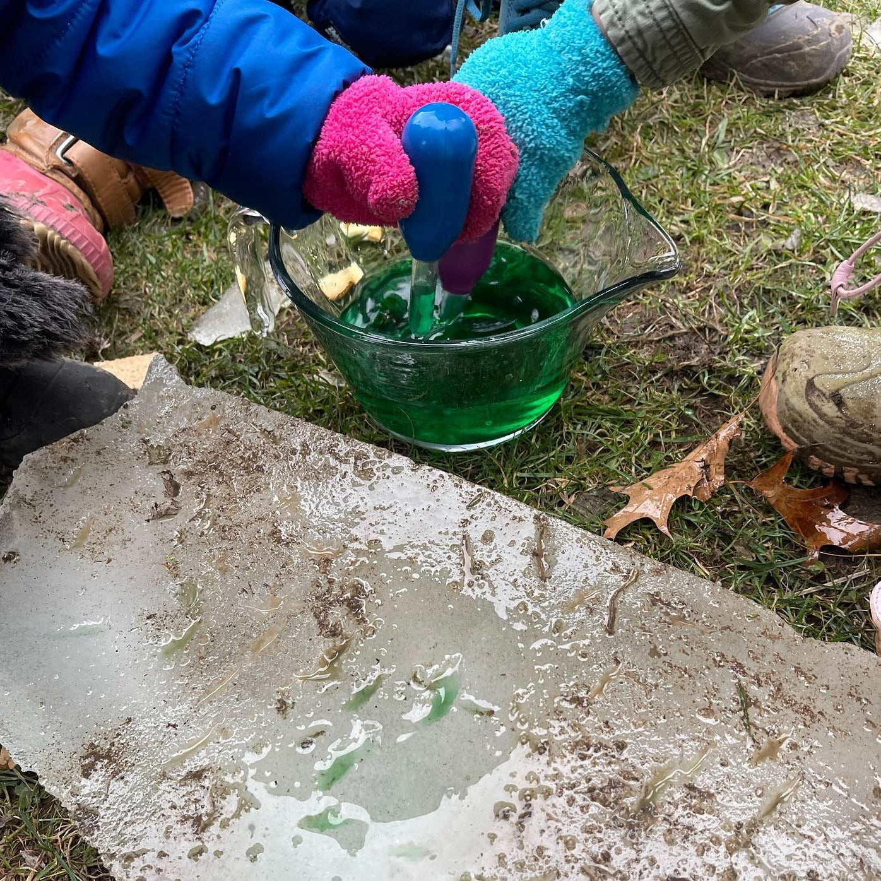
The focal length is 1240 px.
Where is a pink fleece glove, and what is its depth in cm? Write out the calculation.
Location: (380, 158)
Edges: (312, 155), (516, 153)
Apparent size = √((516 − 312)² + (155 − 153)²) = 204 px
Physical size ≈ 8.5 cm
Distance = focal length × physical size ÷ apparent size = 1240 × 8.5 ÷ 204 = 51.7 cm
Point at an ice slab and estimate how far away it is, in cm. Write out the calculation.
Location: (231, 315)
Edges: (189, 336), (283, 291)
Apparent size = √((283 − 189)² + (336 − 291)²) = 104 px
Physical size ≈ 6.1 cm
Distance = focal length × physical size ÷ apparent size = 1240 × 6.1 ÷ 104 = 72.7 cm
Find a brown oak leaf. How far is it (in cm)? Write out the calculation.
Location: (678, 482)
Edges: (603, 535), (743, 420)
Apparent size = √((743 − 603)² + (535 − 420)²) = 181 px
Physical size ≈ 9.0 cm
Distance = focal length × physical size ÷ apparent size = 1240 × 9.0 ÷ 181 = 61.7 cm
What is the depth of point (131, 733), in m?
0.515
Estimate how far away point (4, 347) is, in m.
0.588
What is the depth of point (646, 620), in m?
0.523
